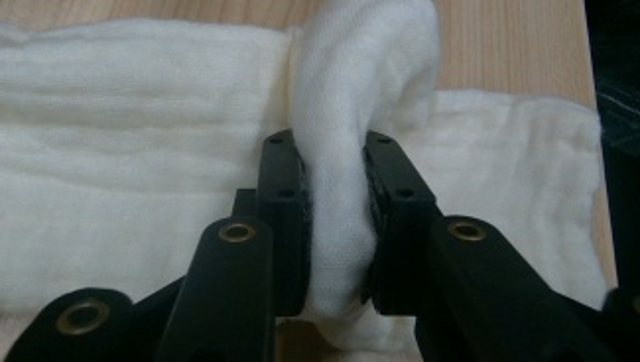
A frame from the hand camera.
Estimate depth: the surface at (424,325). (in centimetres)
7.2 centimetres

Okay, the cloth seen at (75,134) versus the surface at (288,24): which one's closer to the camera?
The cloth seen at (75,134)

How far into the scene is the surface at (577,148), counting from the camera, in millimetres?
121 millimetres

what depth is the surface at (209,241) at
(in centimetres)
6.3 centimetres

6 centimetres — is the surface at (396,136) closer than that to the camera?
No

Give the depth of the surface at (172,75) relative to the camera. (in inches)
3.6 inches

